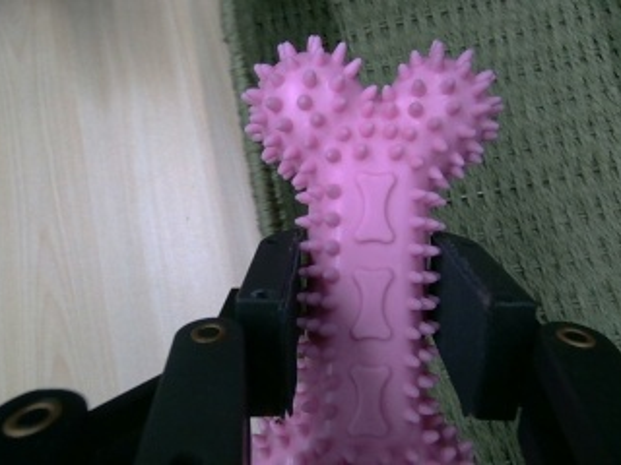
Please determine how far apart point column 111, row 35 and point column 43, row 136 are. Give it in cm.

~9.0 cm

Please compute the straight-line distance between point column 132, row 322 and point column 72, row 41. Give it in cm.

~21.7 cm

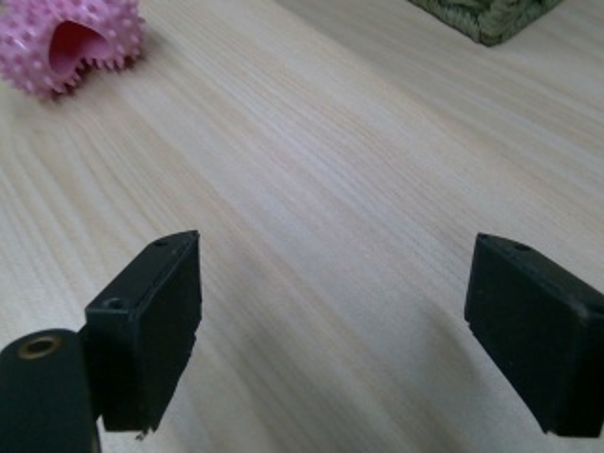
Please determine how far apart point column 44, row 357 and point column 50, row 131 are. Give it in cm.

~13.3 cm

Please compute the straight-line distance between point column 452, row 274 and point column 278, row 76. Give it in cm.

~10.1 cm

